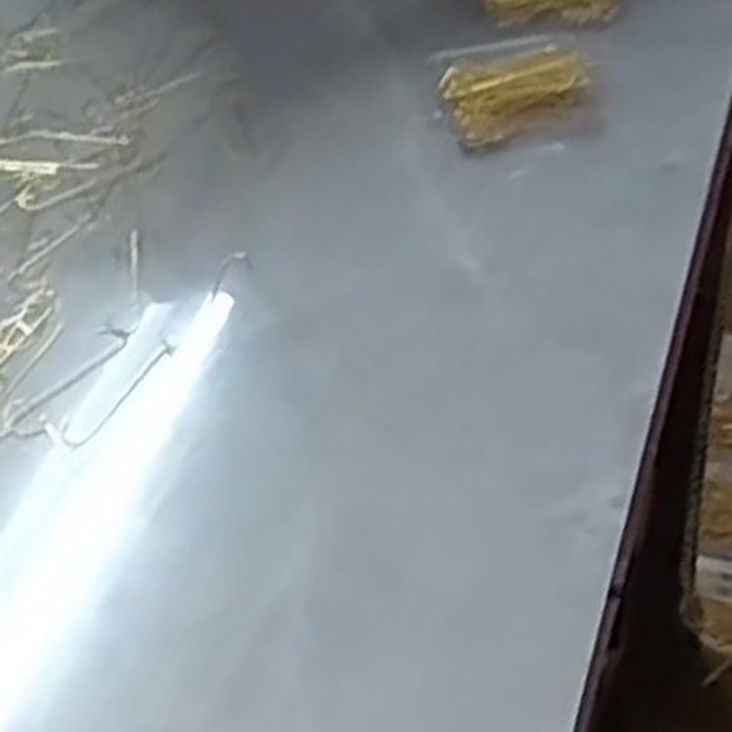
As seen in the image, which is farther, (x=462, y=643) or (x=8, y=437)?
(x=8, y=437)

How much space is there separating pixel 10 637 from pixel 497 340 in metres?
0.224

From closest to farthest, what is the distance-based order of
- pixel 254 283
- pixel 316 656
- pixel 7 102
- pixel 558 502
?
pixel 316 656 < pixel 558 502 < pixel 254 283 < pixel 7 102

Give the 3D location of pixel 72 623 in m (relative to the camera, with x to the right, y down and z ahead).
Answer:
(-0.099, 0.086, 0.418)

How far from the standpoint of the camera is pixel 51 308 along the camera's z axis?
0.522m

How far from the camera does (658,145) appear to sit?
0.595 metres

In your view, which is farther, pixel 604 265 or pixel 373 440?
pixel 604 265

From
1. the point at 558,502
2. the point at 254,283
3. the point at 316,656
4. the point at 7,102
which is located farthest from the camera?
the point at 7,102

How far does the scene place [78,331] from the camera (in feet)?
1.683

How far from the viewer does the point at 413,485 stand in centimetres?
46.9

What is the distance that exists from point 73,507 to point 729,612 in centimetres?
42.7

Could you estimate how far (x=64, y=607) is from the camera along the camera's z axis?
1.383ft

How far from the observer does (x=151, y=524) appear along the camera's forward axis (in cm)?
45.2

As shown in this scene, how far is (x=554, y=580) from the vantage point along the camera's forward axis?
0.443 m

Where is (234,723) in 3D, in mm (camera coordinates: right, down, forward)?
(-42, 113, 397)

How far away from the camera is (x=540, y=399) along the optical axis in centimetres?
49.6

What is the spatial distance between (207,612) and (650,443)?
0.187 metres

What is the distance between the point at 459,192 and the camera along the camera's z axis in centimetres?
57.0

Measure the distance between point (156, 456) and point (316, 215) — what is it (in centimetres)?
14.2

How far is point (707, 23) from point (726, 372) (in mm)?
271

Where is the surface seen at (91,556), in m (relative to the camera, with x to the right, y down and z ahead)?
(-0.097, 0.067, 0.438)

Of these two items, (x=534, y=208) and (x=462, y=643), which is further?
(x=534, y=208)

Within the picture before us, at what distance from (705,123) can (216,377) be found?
273mm
